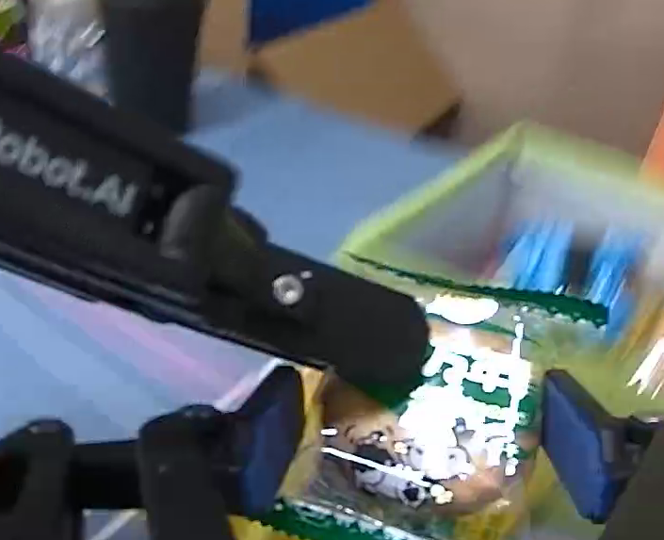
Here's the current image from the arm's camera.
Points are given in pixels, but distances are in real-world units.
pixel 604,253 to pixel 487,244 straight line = 75mm
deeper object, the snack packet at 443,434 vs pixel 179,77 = pixel 179,77
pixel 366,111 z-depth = 742mm
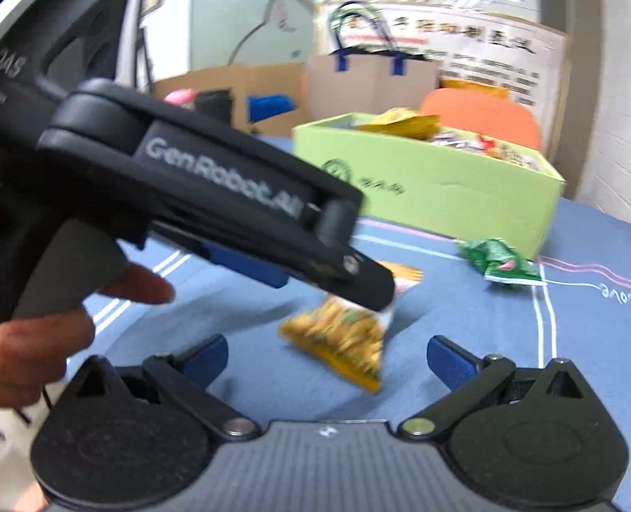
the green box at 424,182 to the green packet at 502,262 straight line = 111mm
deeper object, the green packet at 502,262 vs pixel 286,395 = the green packet at 502,262
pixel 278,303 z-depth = 212mm
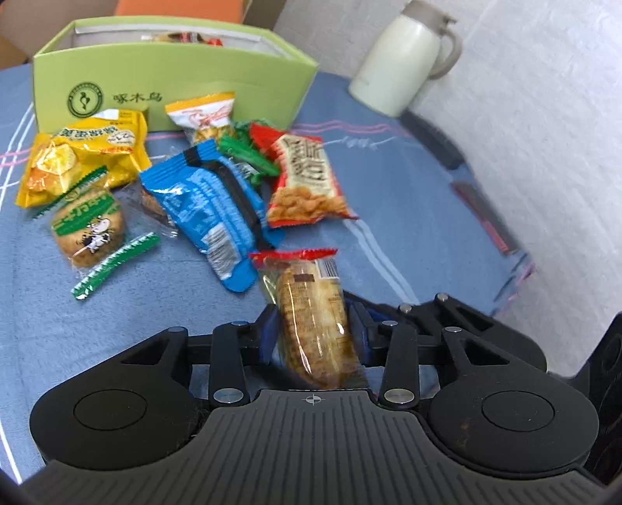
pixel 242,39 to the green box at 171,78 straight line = 195mm
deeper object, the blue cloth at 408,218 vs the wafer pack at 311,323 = the blue cloth
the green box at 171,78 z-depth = 199mm
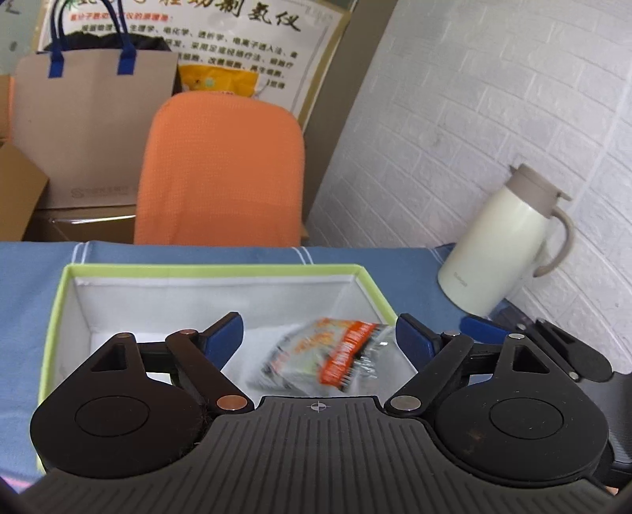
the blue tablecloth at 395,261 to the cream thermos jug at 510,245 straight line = 202mm
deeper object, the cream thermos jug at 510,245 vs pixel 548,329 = the cream thermos jug at 510,245
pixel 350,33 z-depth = 765mm
